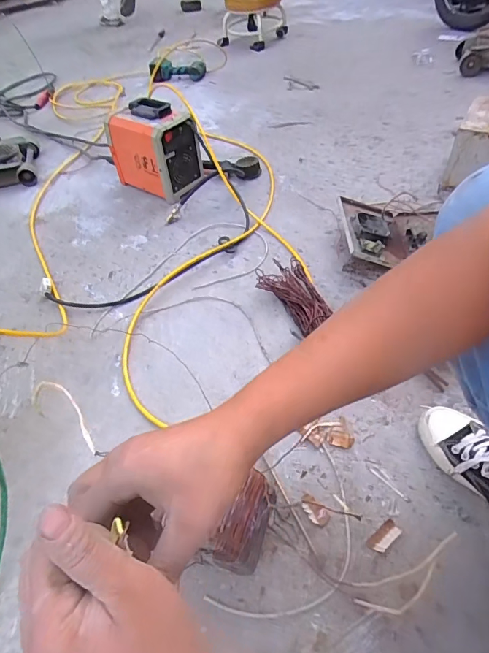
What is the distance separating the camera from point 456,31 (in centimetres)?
189.4

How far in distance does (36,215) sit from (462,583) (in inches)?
47.39

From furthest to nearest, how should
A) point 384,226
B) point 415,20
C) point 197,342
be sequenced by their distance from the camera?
point 415,20, point 384,226, point 197,342

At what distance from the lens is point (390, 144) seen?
1.292 m

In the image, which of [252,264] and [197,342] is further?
[252,264]

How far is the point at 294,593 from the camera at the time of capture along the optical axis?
52.2cm

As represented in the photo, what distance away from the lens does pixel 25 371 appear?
30.34 inches

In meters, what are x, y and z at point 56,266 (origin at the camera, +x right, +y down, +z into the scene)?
(-0.450, -0.142, 0.971)

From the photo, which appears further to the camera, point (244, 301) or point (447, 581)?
point (244, 301)

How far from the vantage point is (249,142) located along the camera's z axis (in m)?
1.381

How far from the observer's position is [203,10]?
2324 millimetres

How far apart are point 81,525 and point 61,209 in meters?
1.094

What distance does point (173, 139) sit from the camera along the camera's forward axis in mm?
1030

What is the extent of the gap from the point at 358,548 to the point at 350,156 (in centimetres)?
109.3

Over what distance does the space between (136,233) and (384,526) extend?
2.822 ft

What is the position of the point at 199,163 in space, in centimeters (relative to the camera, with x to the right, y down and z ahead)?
(-12.7, -46.0, 114.8)

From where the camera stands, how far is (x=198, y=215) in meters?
1.098

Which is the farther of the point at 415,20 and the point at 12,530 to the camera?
the point at 415,20

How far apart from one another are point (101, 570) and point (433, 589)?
0.487m

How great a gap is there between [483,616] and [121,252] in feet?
3.127

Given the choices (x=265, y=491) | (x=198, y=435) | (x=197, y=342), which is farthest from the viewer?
(x=197, y=342)

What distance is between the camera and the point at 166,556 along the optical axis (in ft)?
0.784

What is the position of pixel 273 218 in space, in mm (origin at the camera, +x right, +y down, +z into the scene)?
(75, -282, 1056)
